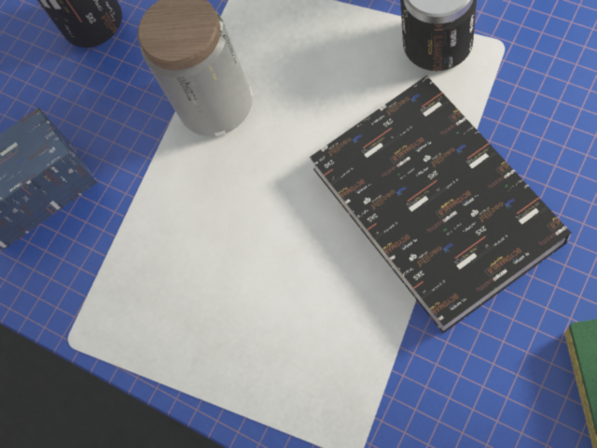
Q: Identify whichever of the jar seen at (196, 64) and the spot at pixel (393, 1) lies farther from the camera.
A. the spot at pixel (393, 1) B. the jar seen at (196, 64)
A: A
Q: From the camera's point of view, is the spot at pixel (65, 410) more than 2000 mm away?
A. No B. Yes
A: A
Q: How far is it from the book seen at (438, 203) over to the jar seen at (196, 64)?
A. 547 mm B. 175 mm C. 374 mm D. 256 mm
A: D
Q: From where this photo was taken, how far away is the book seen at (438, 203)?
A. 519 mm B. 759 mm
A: B
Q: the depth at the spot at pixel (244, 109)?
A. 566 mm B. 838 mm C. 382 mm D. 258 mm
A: B
